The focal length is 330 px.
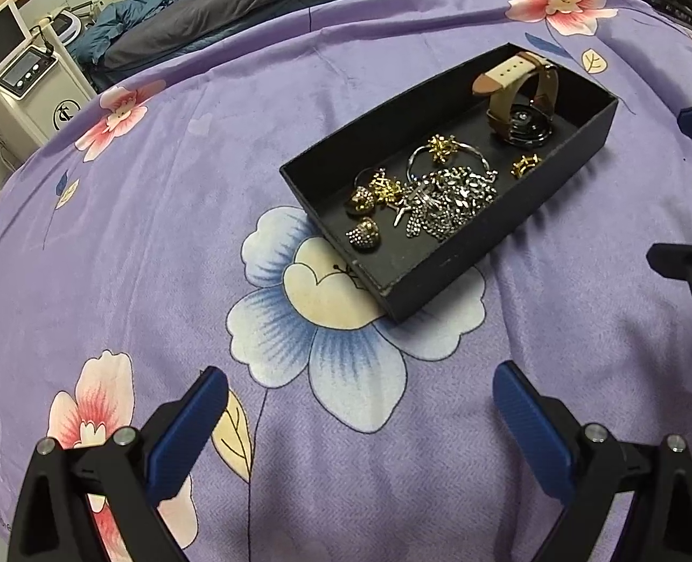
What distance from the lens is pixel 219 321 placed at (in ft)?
0.591

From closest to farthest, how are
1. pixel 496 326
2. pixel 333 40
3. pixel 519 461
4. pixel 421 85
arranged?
1. pixel 519 461
2. pixel 496 326
3. pixel 421 85
4. pixel 333 40

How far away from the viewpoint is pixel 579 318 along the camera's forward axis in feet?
0.422

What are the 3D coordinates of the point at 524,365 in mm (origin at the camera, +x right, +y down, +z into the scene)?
(78, 38, 128)

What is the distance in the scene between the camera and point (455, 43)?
0.814ft

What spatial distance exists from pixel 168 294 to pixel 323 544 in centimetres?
17.3

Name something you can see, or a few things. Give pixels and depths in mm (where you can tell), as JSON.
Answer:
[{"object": "silver chain", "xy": [442, 204]}, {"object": "black open box", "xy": [468, 260], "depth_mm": 148}, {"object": "watch", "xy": [522, 114], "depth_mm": 179}]

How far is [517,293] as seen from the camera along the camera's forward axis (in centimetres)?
14.2

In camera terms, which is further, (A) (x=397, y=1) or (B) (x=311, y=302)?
(A) (x=397, y=1)

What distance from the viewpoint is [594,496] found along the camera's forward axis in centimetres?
4.3

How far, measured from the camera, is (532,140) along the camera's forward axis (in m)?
0.173

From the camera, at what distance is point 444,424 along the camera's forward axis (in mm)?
129

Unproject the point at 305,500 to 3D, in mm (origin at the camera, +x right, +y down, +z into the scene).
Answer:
(-19, 100, 125)

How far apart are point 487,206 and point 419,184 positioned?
0.068 meters

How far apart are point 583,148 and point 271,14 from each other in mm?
841

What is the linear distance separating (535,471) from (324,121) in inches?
9.99

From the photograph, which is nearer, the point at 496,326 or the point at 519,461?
the point at 519,461

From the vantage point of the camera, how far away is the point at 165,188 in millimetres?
248
